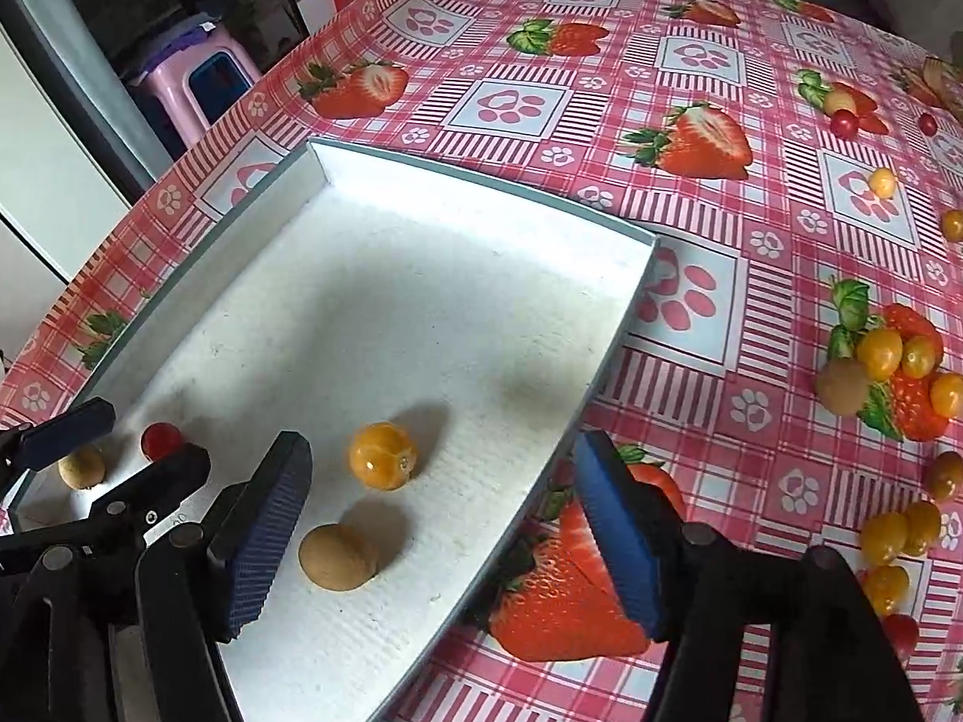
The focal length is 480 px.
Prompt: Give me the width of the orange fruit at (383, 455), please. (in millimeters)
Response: 24

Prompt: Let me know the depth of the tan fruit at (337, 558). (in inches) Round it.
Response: 6

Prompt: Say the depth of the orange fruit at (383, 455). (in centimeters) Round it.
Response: 16

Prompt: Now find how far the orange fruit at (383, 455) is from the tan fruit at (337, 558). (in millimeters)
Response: 39

